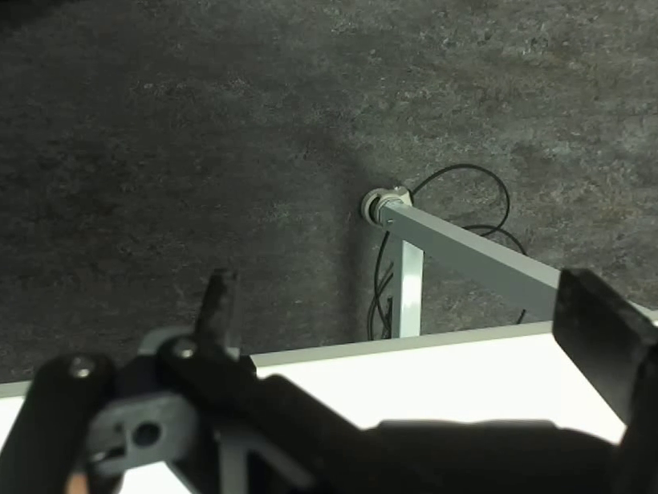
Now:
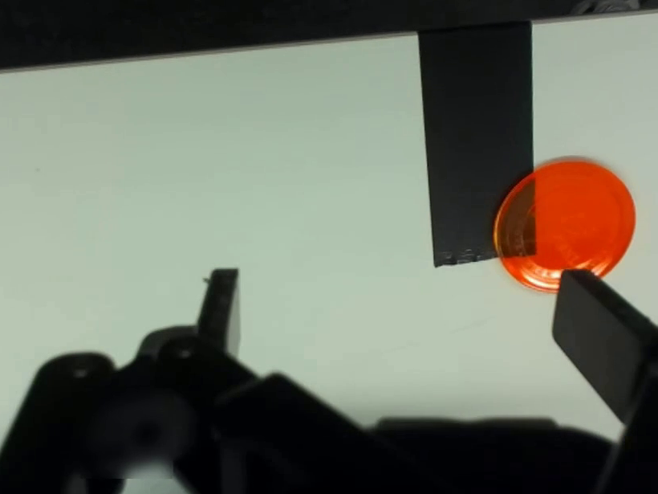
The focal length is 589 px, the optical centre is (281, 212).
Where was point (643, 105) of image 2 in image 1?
hidden
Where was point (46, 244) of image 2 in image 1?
out of view
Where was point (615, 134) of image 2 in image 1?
hidden
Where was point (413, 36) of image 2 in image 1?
hidden
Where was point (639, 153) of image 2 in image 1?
hidden
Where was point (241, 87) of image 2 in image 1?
hidden
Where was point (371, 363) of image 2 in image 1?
out of view
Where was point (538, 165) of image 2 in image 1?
hidden
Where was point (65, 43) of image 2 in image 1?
out of view
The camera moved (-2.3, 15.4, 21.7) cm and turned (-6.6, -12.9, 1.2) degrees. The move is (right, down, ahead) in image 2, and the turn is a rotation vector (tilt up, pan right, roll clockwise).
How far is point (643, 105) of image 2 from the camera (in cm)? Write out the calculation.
Match in image 1: hidden, so can't triangulate
Depth ≈ 27.4 cm
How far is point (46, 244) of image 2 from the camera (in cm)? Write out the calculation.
Match in image 1: out of view, so can't triangulate
Depth ≈ 28.3 cm
